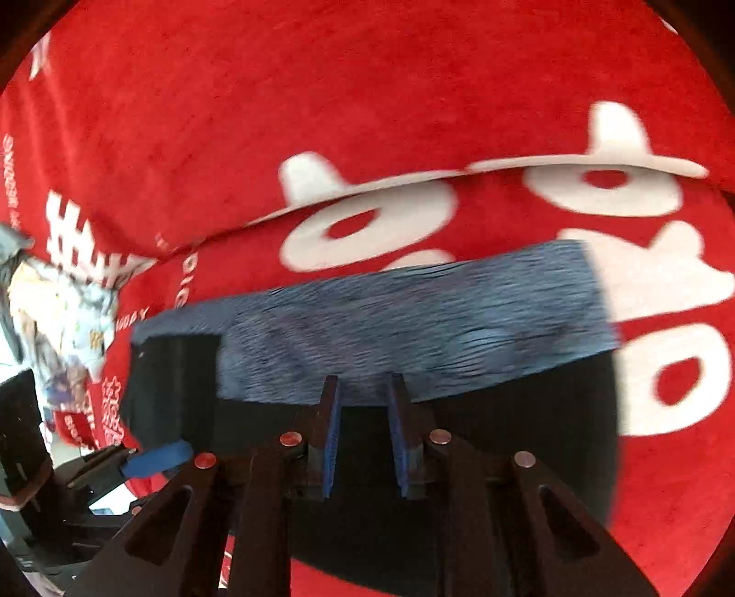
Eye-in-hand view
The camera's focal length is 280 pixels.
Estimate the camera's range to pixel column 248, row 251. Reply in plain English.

Close to 10.1 in.

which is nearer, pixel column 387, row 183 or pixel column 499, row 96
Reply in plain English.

That's pixel column 499, row 96.

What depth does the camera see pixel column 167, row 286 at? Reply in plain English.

Depth: 14.3 in.

